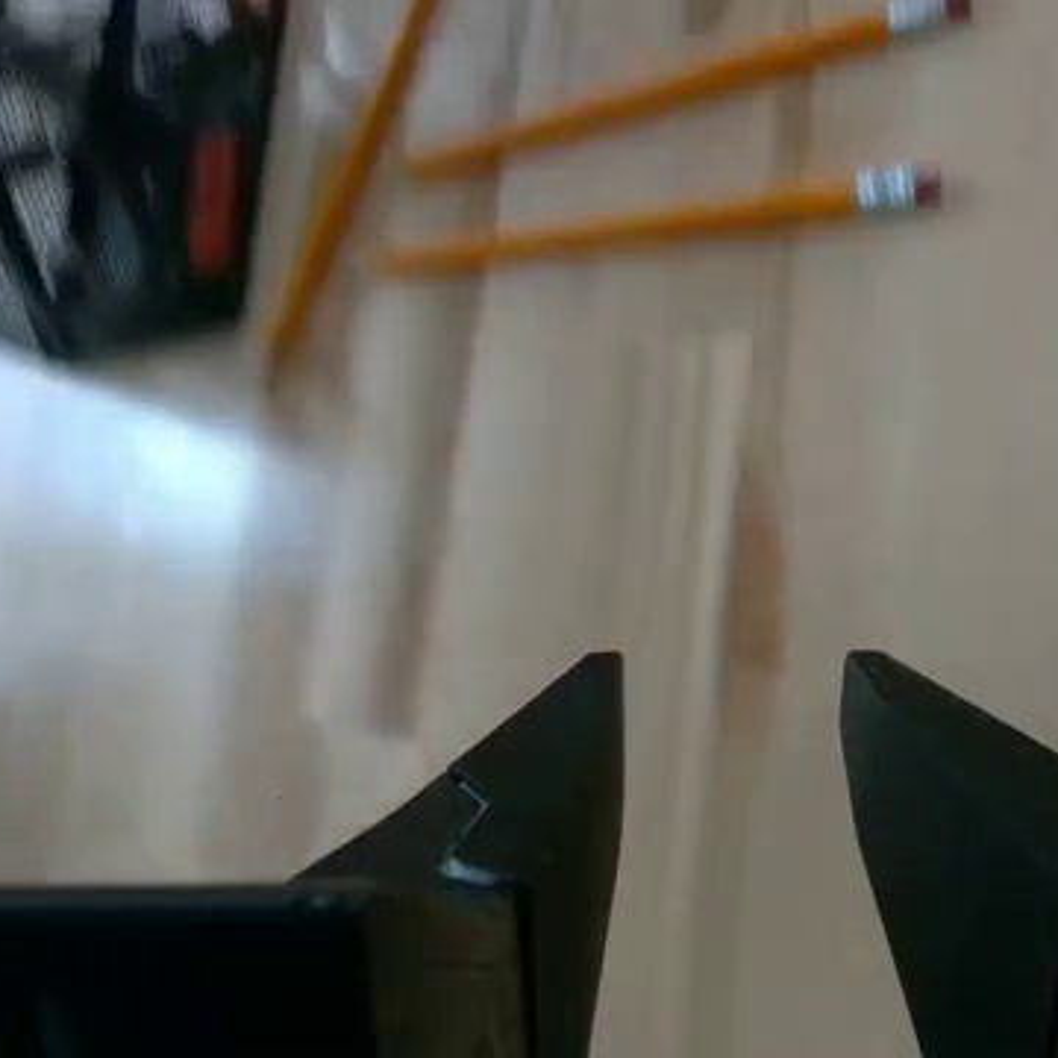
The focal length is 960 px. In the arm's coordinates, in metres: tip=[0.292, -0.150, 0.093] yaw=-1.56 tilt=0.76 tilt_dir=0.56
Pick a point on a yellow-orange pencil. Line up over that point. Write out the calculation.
Yellow-orange pencil: pixel (348, 177)
Going straight down, the gripper lands at: (938, 750)
Error right in the image ≈ -0.179 m
Error up in the image ≈ 0.194 m
Image right, in the arm's axes = (cos(yaw), sin(yaw)) = (cos(-1.56), sin(-1.56)) = (0.011, -1.000)
Image up, in the arm's axes = (-sin(yaw), cos(yaw)) = (1.000, 0.011)
Move = error right · image right + error up · image up = -0.179 · (0.011, -1.000) + 0.194 · (1.000, 0.011) = (0.192, 0.181) m
Target = tip + move = (0.292, -0.150) + (0.192, 0.181) = (0.484, 0.031) m
Distance to move = √(0.192² + 0.181²) = 0.264 m
Lined up to begin with (within 0.02 m)? 0.264 ≥ 0.02, so no
